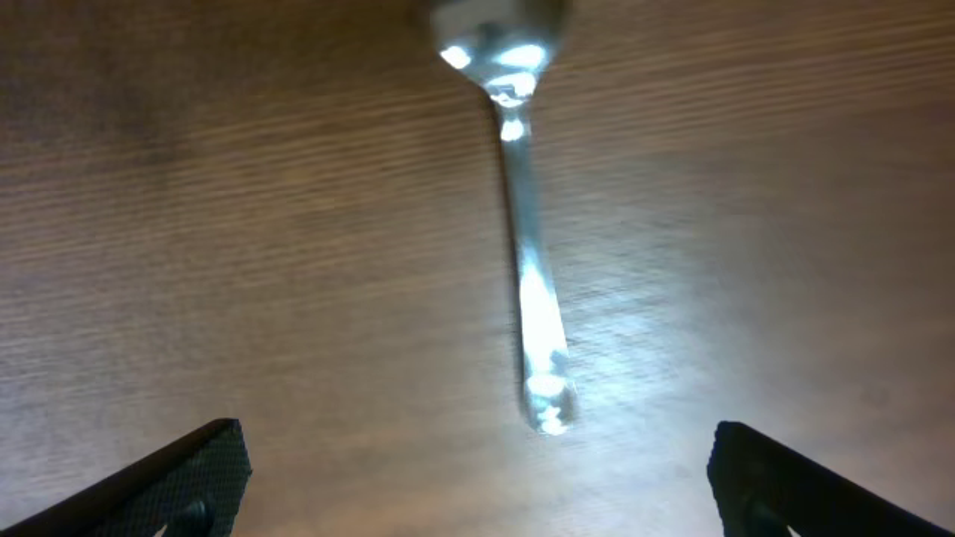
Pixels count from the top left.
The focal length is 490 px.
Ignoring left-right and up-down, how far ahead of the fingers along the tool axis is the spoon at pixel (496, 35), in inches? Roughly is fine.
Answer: 3
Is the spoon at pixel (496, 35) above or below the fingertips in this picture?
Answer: above
